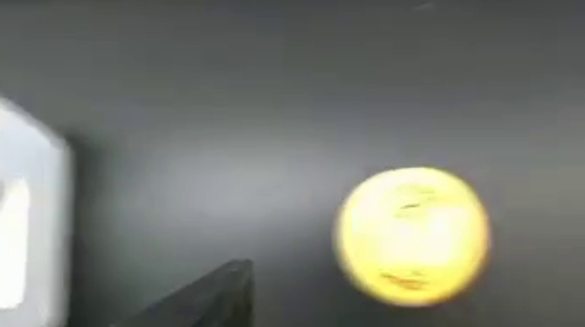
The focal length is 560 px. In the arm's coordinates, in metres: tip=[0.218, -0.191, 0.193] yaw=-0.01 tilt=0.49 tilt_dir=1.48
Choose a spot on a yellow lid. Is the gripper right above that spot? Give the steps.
Yellow lid: pixel (412, 231)
Going straight down, the gripper lands at: (390, 274)
Offset right in the picture ≈ 0.008 m
Offset up in the picture ≈ 0.014 m
Picture right, in the arm's axes = (cos(yaw), sin(yaw)) = (cos(-0.01), sin(-0.01)) = (1.000, -0.010)
Picture up, in the arm's axes = (-sin(yaw), cos(yaw)) = (0.010, 1.000)
Move = offset right · picture right + offset up · picture up = 0.008 · (1.000, -0.010) + 0.014 · (0.010, 1.000) = (0.008, 0.014) m
New position = tip + move = (0.218, -0.191) + (0.008, 0.014) = (0.226, -0.177) m
Length of the move = √(0.008² + 0.014²) = 0.016 m
Lined up (within 0.02 m)? 0.016 < 0.02, so yes
